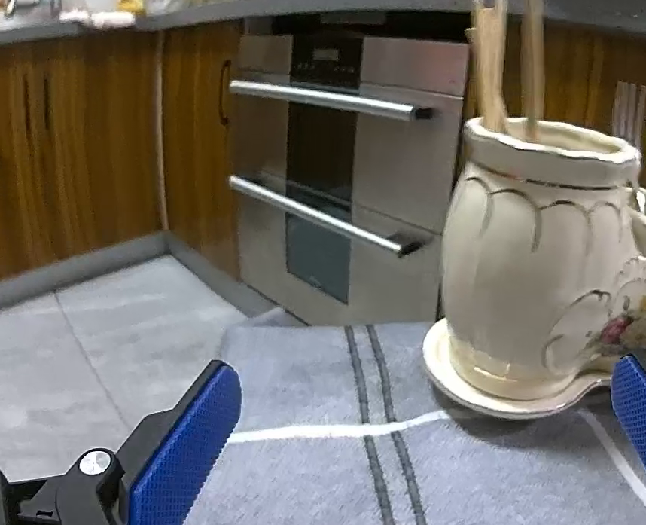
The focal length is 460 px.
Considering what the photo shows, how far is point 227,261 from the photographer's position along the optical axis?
122.9 cm

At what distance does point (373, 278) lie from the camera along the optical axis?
823mm

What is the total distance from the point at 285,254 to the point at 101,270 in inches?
29.81

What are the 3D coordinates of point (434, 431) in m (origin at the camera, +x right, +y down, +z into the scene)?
(0.056, 0.090, 0.229)

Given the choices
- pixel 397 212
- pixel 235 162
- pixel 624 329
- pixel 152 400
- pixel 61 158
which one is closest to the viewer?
pixel 624 329

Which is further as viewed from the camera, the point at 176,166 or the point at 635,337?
the point at 176,166

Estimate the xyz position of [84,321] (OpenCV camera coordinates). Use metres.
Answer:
(-0.686, 0.171, 1.191)

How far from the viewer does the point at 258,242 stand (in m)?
1.079

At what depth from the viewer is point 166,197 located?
4.735 ft

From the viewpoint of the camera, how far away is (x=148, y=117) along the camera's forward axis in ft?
4.341

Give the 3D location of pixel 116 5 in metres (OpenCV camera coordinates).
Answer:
(-0.854, -0.938, 1.466)

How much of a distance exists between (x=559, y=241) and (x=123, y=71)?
1.362 m

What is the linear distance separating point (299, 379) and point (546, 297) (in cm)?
14.9

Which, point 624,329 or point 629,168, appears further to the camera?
point 624,329

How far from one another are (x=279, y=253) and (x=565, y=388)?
2.753 feet

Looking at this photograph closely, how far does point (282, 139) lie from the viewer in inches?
35.73

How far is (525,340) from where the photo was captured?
196 mm

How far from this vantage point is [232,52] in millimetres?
970

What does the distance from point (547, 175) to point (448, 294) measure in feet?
0.266

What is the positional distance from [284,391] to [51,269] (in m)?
1.315

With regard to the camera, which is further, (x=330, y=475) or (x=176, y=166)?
(x=176, y=166)

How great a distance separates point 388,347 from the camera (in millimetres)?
290

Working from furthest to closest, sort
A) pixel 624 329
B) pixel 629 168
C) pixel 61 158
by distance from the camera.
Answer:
pixel 61 158
pixel 624 329
pixel 629 168
